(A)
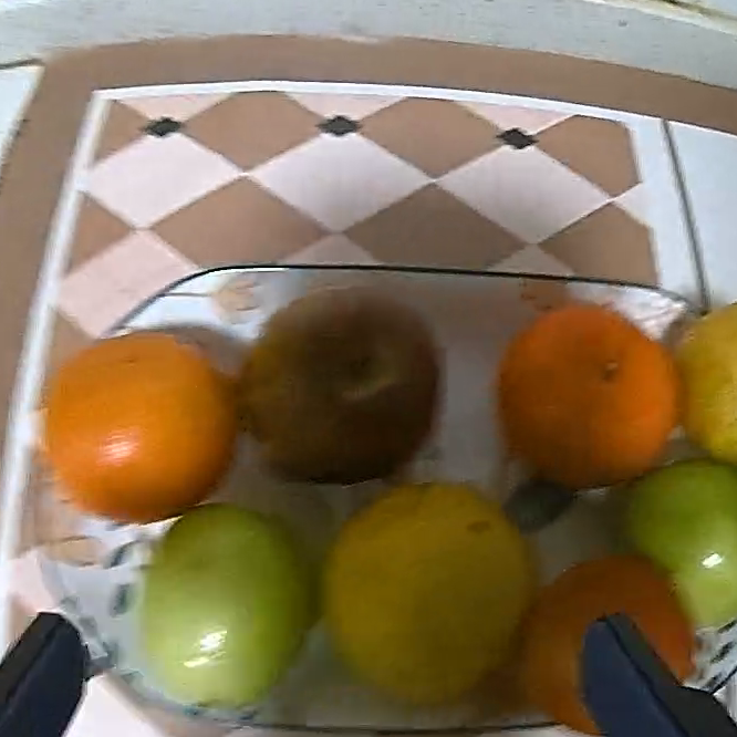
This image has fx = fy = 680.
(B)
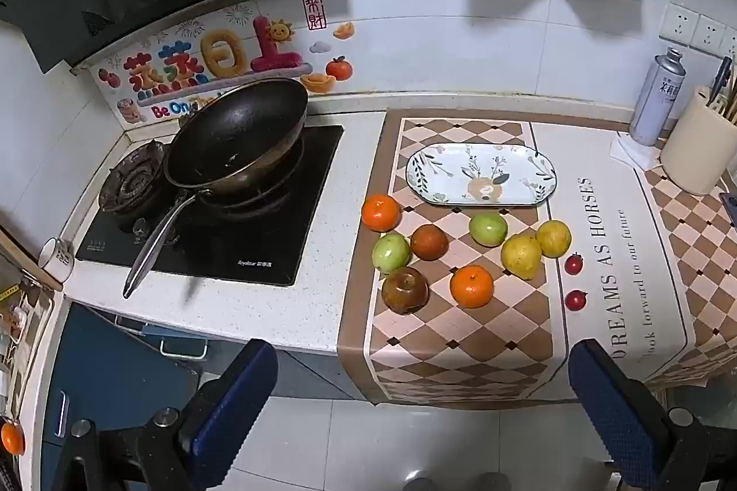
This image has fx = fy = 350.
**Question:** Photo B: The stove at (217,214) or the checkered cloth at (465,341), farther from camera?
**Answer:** the stove

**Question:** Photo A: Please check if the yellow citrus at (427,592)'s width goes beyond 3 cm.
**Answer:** yep

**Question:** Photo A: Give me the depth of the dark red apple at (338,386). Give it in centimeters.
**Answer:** roughly 19.0 cm

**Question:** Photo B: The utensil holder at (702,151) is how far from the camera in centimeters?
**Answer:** roughly 53.3 cm

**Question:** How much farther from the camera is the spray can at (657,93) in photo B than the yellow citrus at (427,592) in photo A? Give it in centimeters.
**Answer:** 42.0 cm

